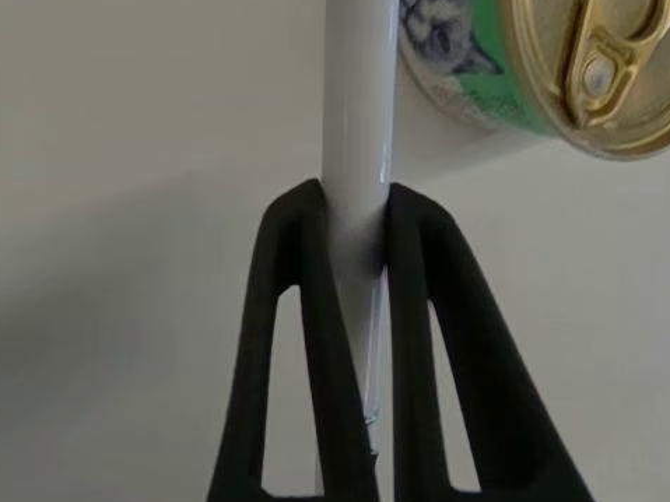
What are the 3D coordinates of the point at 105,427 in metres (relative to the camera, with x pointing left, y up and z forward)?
(0.042, -0.032, 0.164)

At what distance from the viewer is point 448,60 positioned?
0.170 metres

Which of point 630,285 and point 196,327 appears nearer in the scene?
point 196,327

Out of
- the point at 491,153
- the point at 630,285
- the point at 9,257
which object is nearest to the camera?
the point at 9,257

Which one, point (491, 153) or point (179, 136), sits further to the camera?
point (491, 153)

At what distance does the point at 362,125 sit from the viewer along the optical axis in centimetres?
11.0

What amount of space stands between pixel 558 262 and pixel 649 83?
6.2 centimetres

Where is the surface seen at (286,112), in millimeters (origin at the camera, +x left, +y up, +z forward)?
(10, 26, 173)

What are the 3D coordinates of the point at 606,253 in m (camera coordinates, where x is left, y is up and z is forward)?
(-0.069, -0.001, 0.233)

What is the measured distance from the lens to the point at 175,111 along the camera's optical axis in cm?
16.0

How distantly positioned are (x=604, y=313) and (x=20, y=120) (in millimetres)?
157

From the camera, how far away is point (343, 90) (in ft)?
0.359

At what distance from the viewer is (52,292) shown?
6.03 inches

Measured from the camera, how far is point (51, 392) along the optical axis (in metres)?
0.157

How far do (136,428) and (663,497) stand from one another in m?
0.173

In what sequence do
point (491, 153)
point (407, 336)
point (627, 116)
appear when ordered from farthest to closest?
1. point (491, 153)
2. point (627, 116)
3. point (407, 336)

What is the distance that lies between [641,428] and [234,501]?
0.203 m

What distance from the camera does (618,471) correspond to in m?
0.255

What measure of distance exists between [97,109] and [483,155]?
0.089 m

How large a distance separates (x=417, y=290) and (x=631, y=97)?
0.088 m

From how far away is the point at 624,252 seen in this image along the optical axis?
237mm

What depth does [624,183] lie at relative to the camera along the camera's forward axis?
0.761 ft
